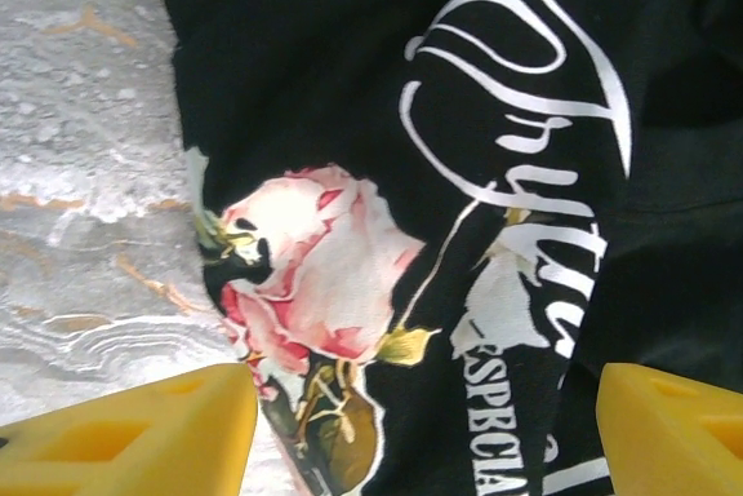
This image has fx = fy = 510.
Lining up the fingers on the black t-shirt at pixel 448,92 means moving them 1 cm right and 4 cm up.
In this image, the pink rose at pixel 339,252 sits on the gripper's left.
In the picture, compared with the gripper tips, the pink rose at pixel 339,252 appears higher.
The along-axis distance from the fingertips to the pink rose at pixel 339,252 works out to 5 cm.
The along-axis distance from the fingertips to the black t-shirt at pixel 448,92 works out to 7 cm.
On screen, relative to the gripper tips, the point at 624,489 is lower.
